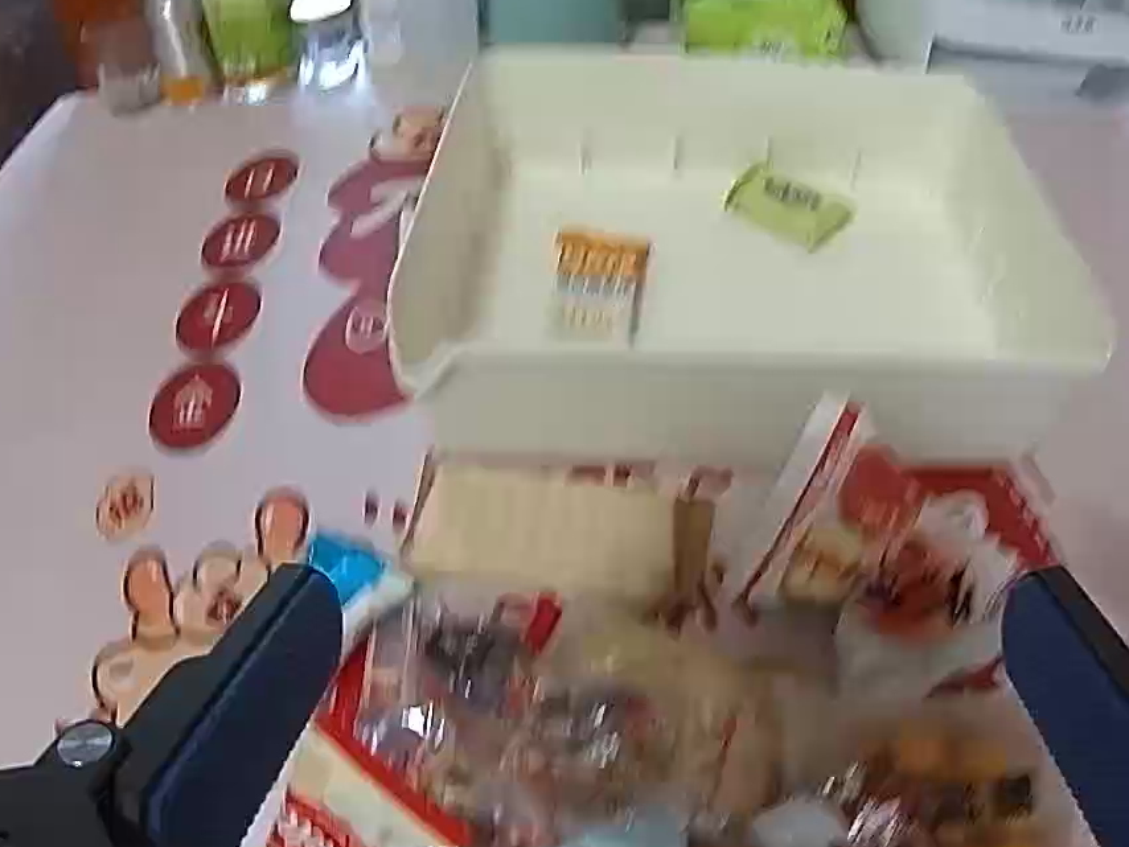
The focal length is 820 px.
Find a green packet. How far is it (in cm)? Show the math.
Location: (788, 208)
Endpoints: (732, 179), (840, 232)
Size in the image = √((840 − 732)² + (232 − 179)²) = 120 px
Real size ≈ 7.4 cm
Depth = focal length × real size ÷ size in the image = 820 × 7.4 ÷ 120 = 50.6 cm
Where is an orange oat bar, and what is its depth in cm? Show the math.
Location: (599, 284)
Endpoints: (553, 282), (644, 290)
Size in the image = √((644 − 553)² + (290 − 282)²) = 91 px
Real size ≈ 4.7 cm
Depth = focal length × real size ÷ size in the image = 820 × 4.7 ÷ 91 = 42.4 cm
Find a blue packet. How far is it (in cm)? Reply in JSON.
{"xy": [358, 568], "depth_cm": 30.6}
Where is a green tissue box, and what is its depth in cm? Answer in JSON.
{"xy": [755, 0], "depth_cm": 57.5}
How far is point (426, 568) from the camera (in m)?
0.313
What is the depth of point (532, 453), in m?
0.353
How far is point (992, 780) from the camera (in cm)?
22.9
